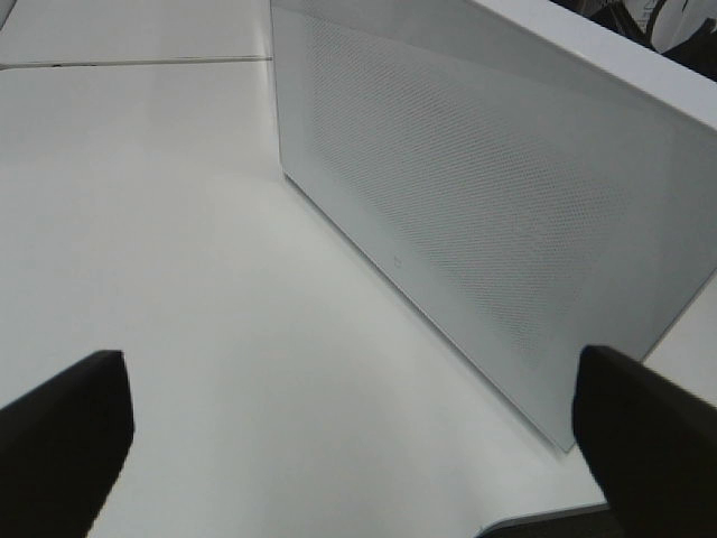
Operator: Depth to point column 168, row 306, please. Use millimeters.
Robot: 440 mm.
Operator: Depth to the bench located at column 169, row 224, please. Use millimeters.
Robot: 499 mm.
Operator: Depth to point column 62, row 137, please. Use millimeters.
Robot: 577 mm.
Operator: Depth to point column 143, row 272, please. Use millimeters.
Robot: 461 mm.
Operator: Depth to point column 459, row 120, please. Use millimeters.
Robot: 303 mm.
Operator: Depth to point column 413, row 378, please. Use millimeters.
Robot: 404 mm.
Operator: Of the two, point column 185, row 429 and point column 50, row 230, which is closest to the camera?
Robot: Point column 185, row 429.
